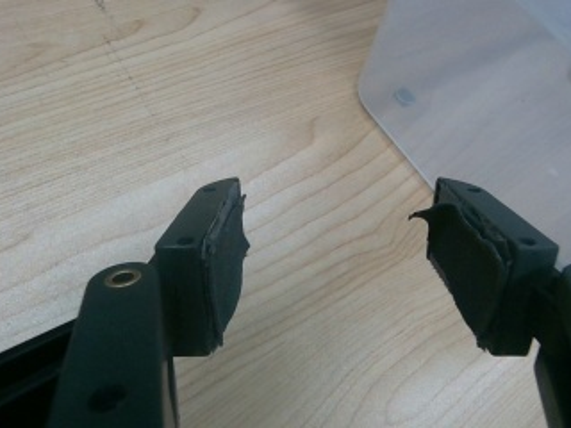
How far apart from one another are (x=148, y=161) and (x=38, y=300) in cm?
6.9

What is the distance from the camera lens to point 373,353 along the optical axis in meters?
0.151

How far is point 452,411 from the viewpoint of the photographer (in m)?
0.145

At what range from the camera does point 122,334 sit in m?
0.061

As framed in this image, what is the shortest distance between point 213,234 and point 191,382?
0.080 m

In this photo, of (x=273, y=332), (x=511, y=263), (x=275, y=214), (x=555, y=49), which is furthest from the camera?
(x=275, y=214)

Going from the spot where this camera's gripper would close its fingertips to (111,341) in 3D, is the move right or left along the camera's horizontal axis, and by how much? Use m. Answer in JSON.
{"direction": "left", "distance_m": 0.037}

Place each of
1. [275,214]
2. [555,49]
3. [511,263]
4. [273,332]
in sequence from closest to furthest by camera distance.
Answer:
[511,263] < [555,49] < [273,332] < [275,214]

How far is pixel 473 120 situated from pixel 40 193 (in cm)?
17.8

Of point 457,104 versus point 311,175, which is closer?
point 457,104

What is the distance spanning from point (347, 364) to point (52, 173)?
5.61 inches

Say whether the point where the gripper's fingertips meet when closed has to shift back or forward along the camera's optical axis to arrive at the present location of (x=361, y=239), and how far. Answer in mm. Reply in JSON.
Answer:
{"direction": "forward", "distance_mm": 66}

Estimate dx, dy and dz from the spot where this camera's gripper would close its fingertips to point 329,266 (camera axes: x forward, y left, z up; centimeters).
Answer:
(5.8, -0.8, -2.7)

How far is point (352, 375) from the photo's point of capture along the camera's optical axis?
0.481 feet

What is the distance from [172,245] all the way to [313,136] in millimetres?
131

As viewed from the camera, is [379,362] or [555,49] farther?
[379,362]

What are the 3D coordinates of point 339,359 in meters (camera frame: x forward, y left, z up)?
(0.148, -0.021, -0.056)

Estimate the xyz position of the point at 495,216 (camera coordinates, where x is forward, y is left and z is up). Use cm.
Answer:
(8.3, -4.7, -0.1)

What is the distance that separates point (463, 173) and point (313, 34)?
0.124m

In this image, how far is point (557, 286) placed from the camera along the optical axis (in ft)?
0.229

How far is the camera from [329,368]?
0.480 feet

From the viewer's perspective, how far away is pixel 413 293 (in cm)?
16.5

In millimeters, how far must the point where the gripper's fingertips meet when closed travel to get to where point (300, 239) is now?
63

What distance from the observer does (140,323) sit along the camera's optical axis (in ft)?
0.206

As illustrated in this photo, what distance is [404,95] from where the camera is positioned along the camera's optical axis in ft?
0.588

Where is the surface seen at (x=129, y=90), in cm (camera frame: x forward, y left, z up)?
(19.1, 7.5, 6.0)
